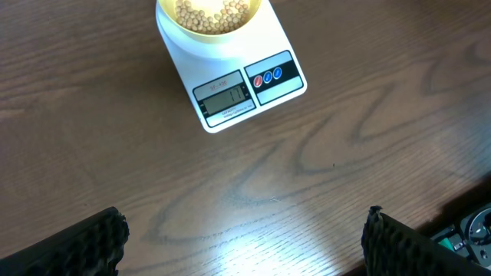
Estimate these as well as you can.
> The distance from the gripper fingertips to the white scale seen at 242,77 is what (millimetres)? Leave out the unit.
257
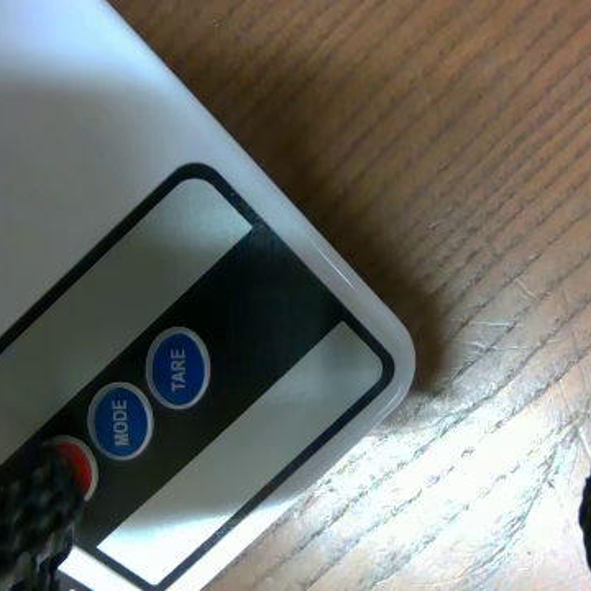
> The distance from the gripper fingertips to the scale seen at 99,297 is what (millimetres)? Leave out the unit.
51
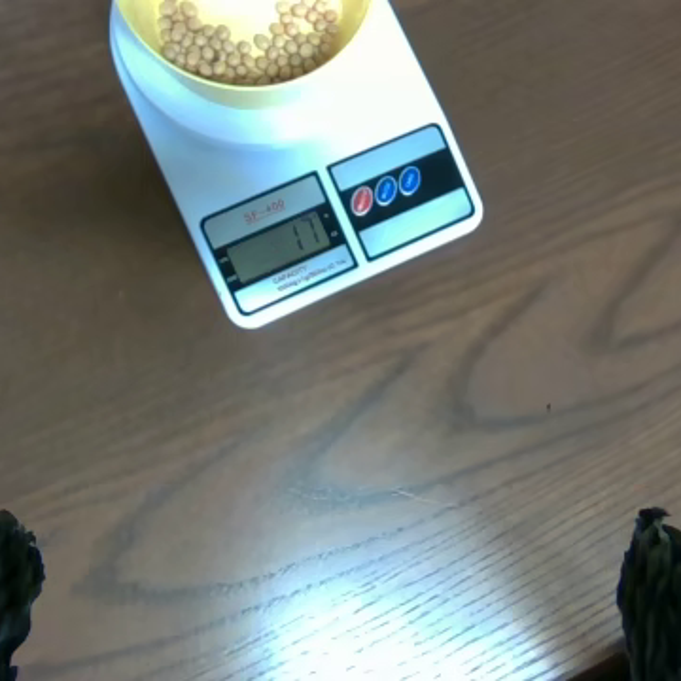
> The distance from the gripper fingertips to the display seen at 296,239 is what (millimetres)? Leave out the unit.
245
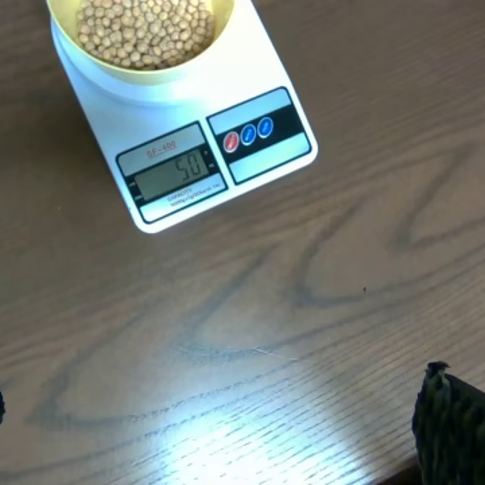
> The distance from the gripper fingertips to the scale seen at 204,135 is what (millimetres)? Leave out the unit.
256
